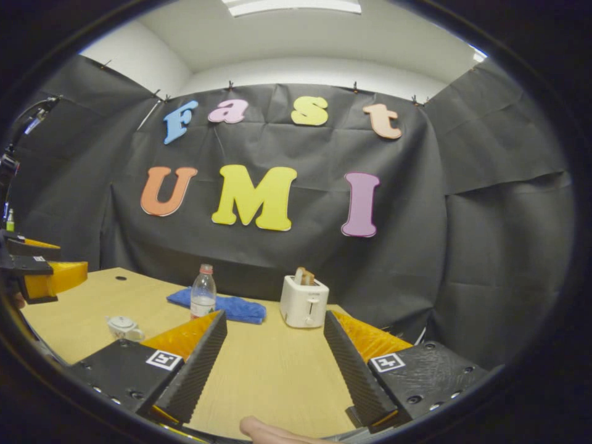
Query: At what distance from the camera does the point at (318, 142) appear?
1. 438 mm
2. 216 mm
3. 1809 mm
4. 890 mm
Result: 4
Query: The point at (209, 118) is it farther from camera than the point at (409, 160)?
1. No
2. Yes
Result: 2
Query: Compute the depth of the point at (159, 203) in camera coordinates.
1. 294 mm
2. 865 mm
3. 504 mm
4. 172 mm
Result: 2
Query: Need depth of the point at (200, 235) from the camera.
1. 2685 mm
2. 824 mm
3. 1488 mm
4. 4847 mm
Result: 2
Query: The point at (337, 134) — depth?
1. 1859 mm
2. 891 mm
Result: 2
